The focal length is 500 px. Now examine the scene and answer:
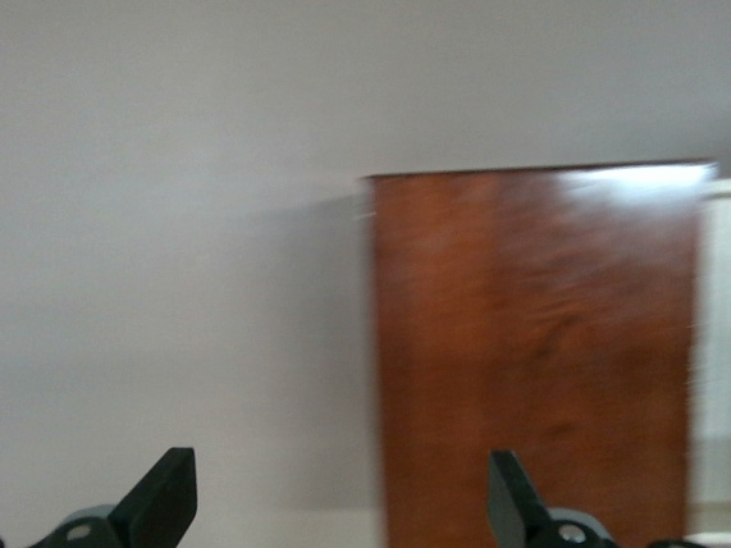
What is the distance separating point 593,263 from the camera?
383mm

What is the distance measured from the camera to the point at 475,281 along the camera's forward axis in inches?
15.39

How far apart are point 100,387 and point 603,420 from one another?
600 millimetres

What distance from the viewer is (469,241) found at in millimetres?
388

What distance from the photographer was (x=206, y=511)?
0.656 m

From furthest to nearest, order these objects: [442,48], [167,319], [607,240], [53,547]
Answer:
[167,319], [442,48], [607,240], [53,547]

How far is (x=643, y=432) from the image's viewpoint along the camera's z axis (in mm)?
392

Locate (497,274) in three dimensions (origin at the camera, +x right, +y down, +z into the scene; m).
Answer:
(0.104, 0.001, 0.389)

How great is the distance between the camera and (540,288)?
38.8 centimetres

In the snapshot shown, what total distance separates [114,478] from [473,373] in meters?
0.536

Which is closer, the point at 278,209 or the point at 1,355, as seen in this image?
the point at 278,209

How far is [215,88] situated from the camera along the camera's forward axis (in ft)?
1.976

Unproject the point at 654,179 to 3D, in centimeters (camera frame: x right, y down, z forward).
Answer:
(21.9, -7.1, 37.3)

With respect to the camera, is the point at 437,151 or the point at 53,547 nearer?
the point at 53,547

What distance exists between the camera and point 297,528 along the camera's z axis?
0.649 metres

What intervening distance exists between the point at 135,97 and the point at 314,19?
0.778 feet

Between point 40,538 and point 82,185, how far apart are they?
490 millimetres

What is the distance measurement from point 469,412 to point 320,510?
1.127 feet

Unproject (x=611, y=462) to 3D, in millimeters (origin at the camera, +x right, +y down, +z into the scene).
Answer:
(202, 155, 397)

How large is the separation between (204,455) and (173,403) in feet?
0.260

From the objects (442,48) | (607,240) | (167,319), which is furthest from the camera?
(167,319)

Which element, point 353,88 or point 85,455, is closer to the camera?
point 353,88

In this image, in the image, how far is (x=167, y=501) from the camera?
129 millimetres
